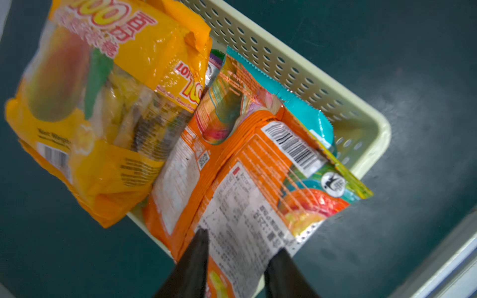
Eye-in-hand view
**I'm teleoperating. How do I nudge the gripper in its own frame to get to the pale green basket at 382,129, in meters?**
Right by 0.107 meters, then up by 0.042 meters, then forward by 0.051 meters

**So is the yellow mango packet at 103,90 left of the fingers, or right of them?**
Left

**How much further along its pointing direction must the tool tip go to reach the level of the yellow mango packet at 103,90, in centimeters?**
Around 5.5 centimeters

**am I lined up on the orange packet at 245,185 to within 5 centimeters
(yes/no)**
Yes

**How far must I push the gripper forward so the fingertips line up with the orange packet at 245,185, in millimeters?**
Around 8 millimeters

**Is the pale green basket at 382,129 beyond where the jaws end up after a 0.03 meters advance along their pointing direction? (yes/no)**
Yes

